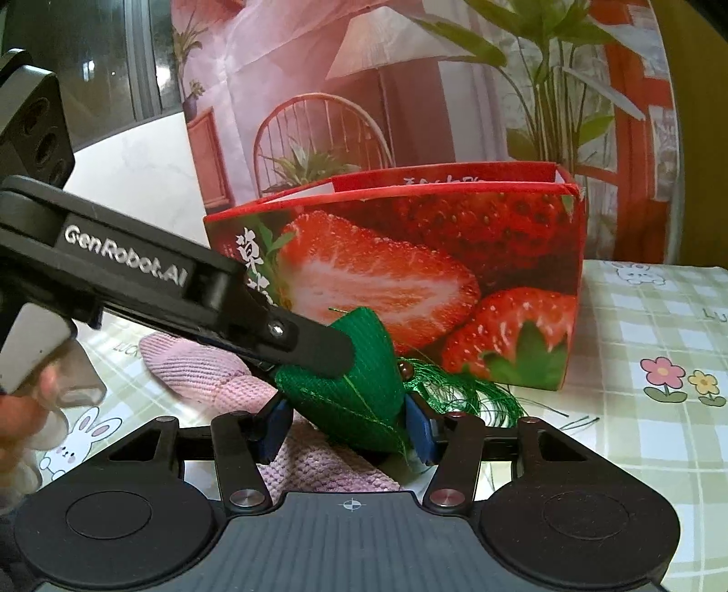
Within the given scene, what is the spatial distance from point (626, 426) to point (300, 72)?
30.67 inches

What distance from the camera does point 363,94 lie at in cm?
53.2

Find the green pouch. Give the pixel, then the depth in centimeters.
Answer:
(360, 387), 11.9 centimeters

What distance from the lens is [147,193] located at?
1.023m

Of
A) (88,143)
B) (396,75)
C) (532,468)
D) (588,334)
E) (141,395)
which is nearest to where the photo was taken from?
(532,468)

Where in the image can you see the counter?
(660, 328)

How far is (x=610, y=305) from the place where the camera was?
26.5 centimetres

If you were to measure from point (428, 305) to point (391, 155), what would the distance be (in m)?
0.462

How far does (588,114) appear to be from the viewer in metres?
0.352

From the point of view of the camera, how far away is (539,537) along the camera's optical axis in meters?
0.041

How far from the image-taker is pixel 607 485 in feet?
0.160

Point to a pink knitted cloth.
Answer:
[200, 374]

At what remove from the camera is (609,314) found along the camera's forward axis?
0.824 feet

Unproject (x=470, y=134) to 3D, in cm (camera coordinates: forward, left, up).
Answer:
(48.6, -20.3, 31.0)

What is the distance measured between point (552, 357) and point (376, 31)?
60.6 centimetres

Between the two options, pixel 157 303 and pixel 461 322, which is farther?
pixel 461 322

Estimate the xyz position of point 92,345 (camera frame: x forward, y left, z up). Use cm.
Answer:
(42.0, 40.7, -4.3)

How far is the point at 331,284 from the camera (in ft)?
0.814

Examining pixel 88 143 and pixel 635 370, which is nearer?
pixel 635 370

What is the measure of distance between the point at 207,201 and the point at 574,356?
1113mm
